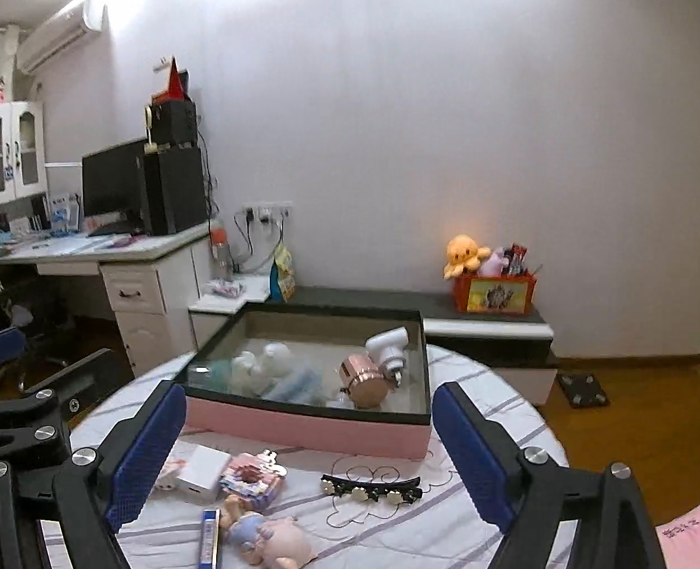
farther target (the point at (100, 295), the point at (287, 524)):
The point at (100, 295)
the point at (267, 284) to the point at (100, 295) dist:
1354 mm
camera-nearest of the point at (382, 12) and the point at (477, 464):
The point at (477, 464)
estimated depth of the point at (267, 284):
1486 mm
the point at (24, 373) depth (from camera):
1198 mm
